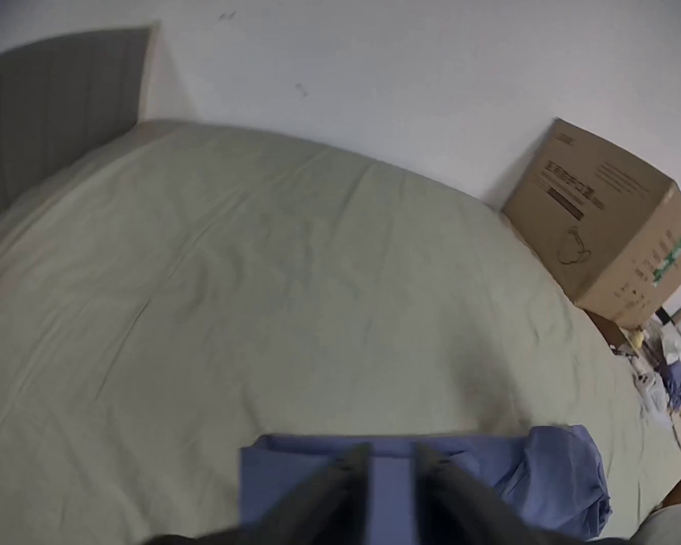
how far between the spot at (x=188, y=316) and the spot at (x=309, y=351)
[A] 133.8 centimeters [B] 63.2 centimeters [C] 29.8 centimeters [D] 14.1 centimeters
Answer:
D
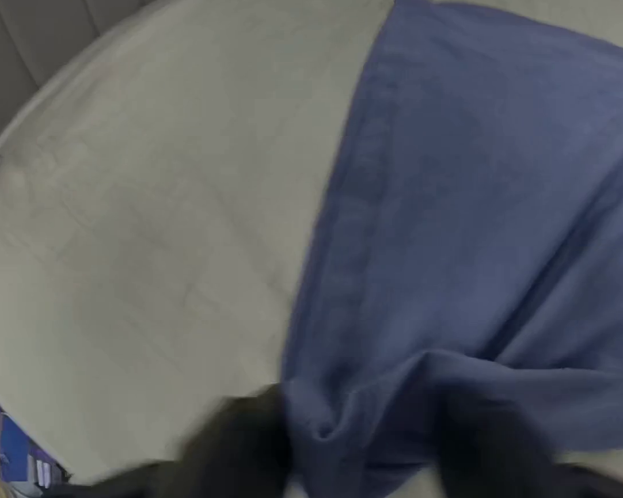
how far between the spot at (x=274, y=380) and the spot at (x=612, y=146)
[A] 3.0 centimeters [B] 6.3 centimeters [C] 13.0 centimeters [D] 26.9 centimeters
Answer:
D
